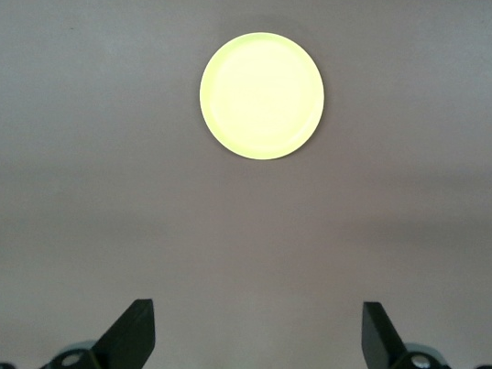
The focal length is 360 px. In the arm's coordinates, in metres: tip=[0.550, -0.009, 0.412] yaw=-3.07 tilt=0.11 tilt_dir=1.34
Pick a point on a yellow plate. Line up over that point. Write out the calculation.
Yellow plate: at (261, 88)
Spot straight below the gripper: (284, 162)
Gap right in the picture: about -0.033 m
Gap up in the picture: about 0.116 m
Picture right, in the arm's axes = (cos(yaw), sin(yaw)) = (cos(-3.07), sin(-3.07)) = (-0.997, -0.072)
Picture up, in the arm's axes = (-sin(yaw), cos(yaw)) = (0.072, -0.997)
Move = gap right * picture right + gap up * picture up = -0.033 * (-0.997, -0.072) + 0.116 * (0.072, -0.997) = (0.041, -0.113) m
Goal = tip + move = (0.550, -0.009) + (0.041, -0.113) = (0.591, -0.122) m
Distance to move = sqrt(0.041^2 + (-0.113)^2) = 0.120 m
Already lined up (within 0.02 m)? 0.120 >= 0.02, so no
